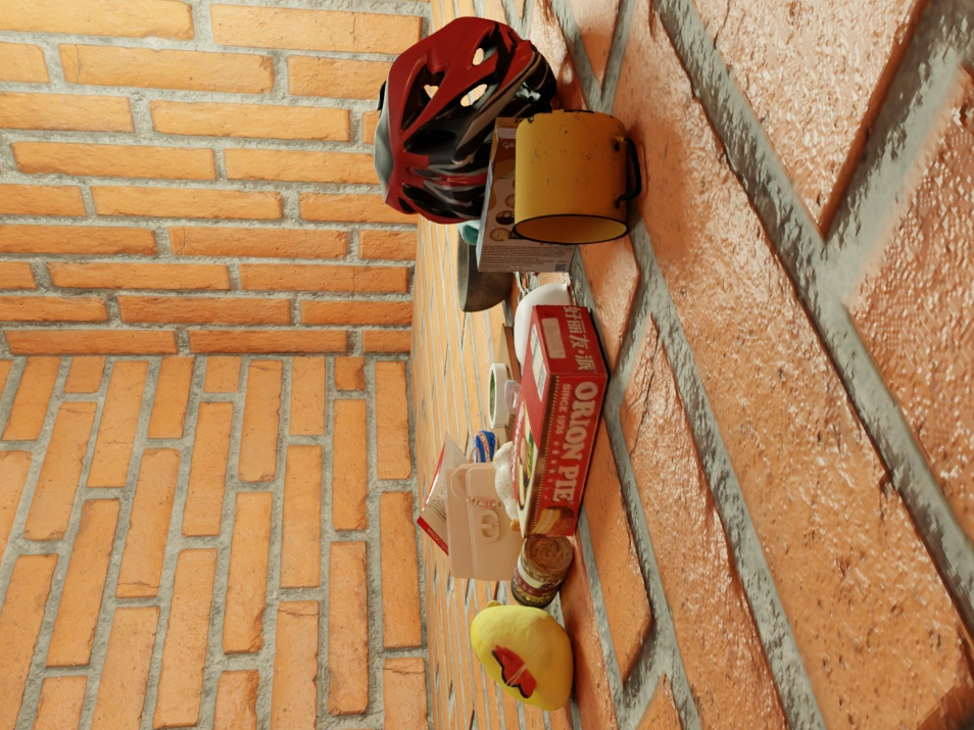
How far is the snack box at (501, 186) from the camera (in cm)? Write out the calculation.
Edge pixels: (518, 119), (515, 272)
Real size ≈ 15.7 cm
Size in pixels = √((518 - 515)² + (272 - 119)²) = 153 px
Focal length ≈ 940 px
Distance from the camera = focal length · real size / size in pixels = 940 · 15.7 / 153 = 96.5 cm
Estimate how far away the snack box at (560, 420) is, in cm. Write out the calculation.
Edge pixels: (575, 305), (541, 535)
Real size ≈ 24.3 cm
Size in pixels = √((575 - 541)² + (535 - 305)²) = 232 px
Distance from the camera = focal length · real size / size in pixels = 940 · 24.3 / 232 = 98.5 cm
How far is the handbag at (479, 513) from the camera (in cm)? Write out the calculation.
Edge pixels: (485, 461), (485, 580)
Real size ≈ 16.6 cm
Size in pixels = 580 - 461 = 119 px
Distance from the camera = focal length · real size / size in pixels = 940 · 16.6 / 119 = 131.1 cm
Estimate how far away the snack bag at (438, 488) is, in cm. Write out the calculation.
Edge pixels: (452, 439), (432, 539)
Real size ≈ 14.5 cm
Size in pixels = √((452 - 432)² + (539 - 439)²) = 102 px
Distance from the camera = focal length · real size / size in pixels = 940 · 14.5 / 102 = 133.6 cm
